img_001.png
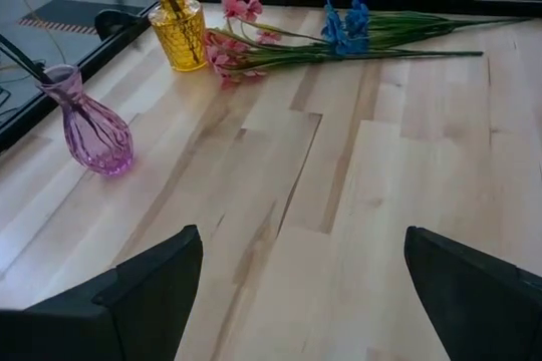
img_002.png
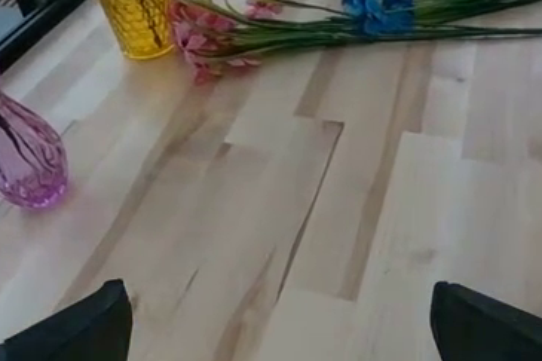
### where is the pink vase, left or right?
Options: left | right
left

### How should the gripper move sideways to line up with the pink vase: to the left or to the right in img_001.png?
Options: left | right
left

